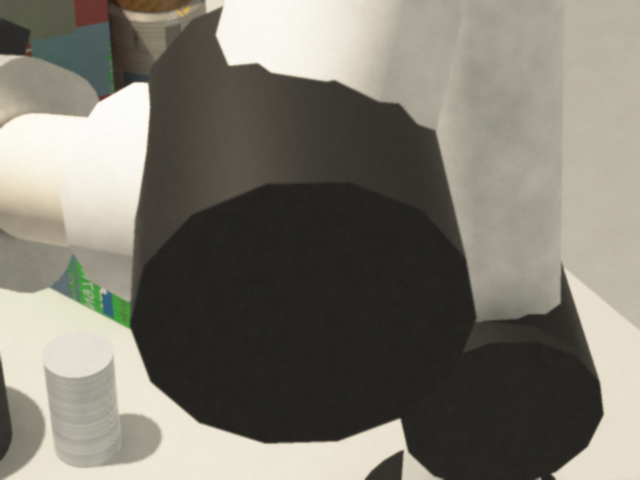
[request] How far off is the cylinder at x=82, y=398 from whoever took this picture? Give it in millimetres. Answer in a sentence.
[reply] Its depth is about 885 millimetres.
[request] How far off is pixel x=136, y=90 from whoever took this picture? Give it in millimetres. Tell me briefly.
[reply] 499 millimetres.
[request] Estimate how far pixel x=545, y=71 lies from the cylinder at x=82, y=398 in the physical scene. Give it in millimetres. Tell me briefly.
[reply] About 383 millimetres.
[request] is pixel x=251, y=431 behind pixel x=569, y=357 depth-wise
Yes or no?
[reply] no
